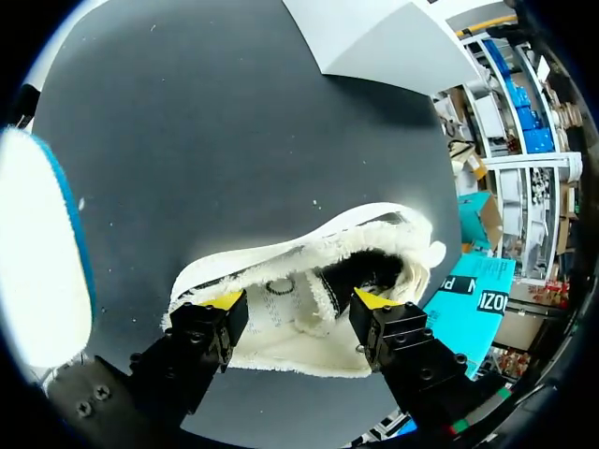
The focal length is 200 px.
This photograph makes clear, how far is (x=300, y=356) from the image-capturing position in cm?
10.7

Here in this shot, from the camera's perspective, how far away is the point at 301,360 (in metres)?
0.103

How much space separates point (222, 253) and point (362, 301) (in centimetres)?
11.1

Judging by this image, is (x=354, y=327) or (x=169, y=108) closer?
(x=354, y=327)

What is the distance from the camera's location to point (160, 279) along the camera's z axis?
0.412 feet

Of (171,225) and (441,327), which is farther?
(441,327)

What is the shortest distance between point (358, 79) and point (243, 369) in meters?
0.372

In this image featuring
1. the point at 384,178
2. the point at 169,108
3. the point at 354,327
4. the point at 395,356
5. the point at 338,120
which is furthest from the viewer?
the point at 384,178

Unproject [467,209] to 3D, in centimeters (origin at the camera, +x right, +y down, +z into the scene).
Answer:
(125.6, -9.9, 109.2)

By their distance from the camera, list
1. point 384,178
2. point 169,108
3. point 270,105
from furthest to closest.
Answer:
1. point 384,178
2. point 270,105
3. point 169,108

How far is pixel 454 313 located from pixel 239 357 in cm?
33.5

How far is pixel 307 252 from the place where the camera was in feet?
0.287

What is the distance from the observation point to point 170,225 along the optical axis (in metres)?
0.130

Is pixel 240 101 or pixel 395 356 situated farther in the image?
pixel 240 101

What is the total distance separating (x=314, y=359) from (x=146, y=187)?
0.569 feet

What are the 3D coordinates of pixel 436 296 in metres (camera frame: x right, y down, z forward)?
(0.263, 0.143, 0.296)

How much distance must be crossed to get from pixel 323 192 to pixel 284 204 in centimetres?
4.1

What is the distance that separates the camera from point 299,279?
0.165 m

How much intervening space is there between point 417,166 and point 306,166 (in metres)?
0.195

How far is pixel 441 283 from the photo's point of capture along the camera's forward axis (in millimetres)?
315

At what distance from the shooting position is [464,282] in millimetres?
280

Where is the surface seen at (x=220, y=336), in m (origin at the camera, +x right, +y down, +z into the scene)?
(-0.034, 0.049, 0.070)

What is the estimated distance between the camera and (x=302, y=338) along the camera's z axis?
129 mm
